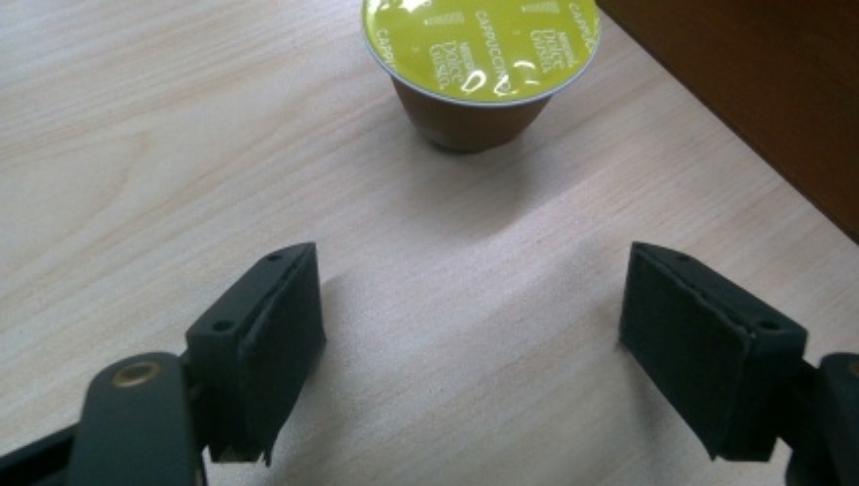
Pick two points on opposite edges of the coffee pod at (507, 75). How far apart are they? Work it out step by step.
Real span ~ 4.0 cm
Edge pixels: (392, 75), (578, 75)
Span in the image = 578 - 392 = 186 px
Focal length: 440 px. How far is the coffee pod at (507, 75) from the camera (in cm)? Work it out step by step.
Distance from the camera = focal length * real span / span in the image = 440 * 4.0 / 186 = 9.5 cm
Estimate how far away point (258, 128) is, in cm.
13.0
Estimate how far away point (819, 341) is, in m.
0.111
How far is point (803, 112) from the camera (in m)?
0.117
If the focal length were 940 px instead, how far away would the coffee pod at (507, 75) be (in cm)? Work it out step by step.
Distance from the camera = focal length * real span / span in the image = 940 * 4.0 / 186 = 20.2 cm
